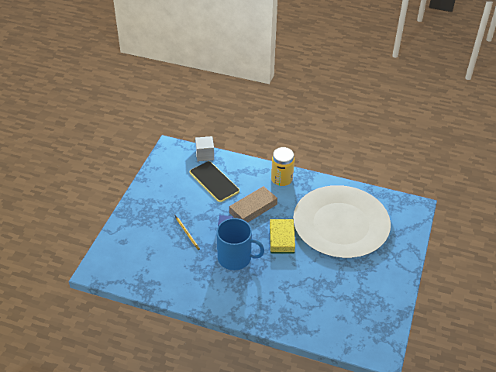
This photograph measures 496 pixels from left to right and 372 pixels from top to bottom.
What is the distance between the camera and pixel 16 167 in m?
3.07

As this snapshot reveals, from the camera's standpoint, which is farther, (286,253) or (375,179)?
(375,179)

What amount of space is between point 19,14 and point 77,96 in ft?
2.71

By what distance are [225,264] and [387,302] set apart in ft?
1.38

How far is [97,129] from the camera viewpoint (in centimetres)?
324.4

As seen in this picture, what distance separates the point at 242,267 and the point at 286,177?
325 mm

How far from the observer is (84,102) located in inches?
133.00

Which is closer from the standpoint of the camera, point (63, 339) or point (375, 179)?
point (63, 339)

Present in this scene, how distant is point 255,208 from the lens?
6.523 feet

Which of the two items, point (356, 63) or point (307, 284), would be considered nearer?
point (307, 284)

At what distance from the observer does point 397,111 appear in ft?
11.03

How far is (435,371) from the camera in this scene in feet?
7.89

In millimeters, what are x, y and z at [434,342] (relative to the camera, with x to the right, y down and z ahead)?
(643, 541, 2482)

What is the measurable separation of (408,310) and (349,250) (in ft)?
0.73

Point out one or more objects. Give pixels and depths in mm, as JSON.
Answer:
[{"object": "box", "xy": [253, 204], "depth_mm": 1996}, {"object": "jar", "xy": [282, 167], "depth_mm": 2028}]

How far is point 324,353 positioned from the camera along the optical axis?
5.584 ft

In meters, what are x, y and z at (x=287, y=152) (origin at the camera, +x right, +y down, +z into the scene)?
(0.113, -0.096, 2.042)

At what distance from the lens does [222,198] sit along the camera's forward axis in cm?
204.0
